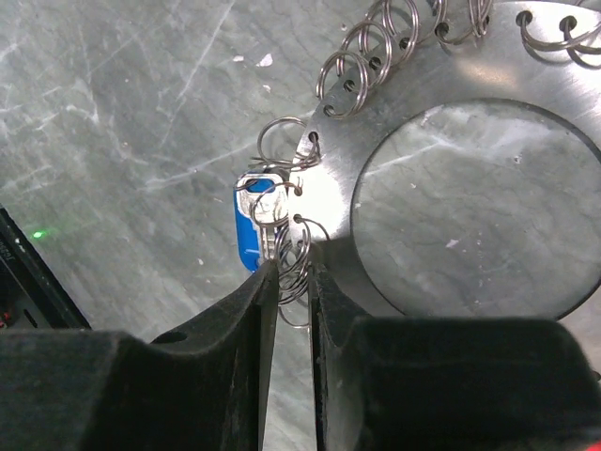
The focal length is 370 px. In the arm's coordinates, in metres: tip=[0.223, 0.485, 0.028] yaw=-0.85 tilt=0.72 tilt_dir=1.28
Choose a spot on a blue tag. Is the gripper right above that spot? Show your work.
Blue tag: at (249, 230)
Where the gripper would land: (308, 257)
Gap right in the image ≈ -0.029 m
Gap up in the image ≈ 0.008 m
Image right, in the arm's axes = (cos(yaw), sin(yaw)) = (cos(-0.85), sin(-0.85)) = (0.660, -0.751)
Image up, in the arm's axes = (-sin(yaw), cos(yaw)) = (0.751, 0.660)
Move = gap right × image right + gap up × image up = -0.029 × (0.660, -0.751) + 0.008 × (0.751, 0.660) = (-0.013, 0.027) m
Goal = tip + move = (0.223, 0.485) + (-0.013, 0.027) = (0.210, 0.512) m
Length of the move = √((-0.013)² + 0.027²) = 0.030 m
Lined up (within 0.02 m)? 0.030 ≥ 0.02, so no
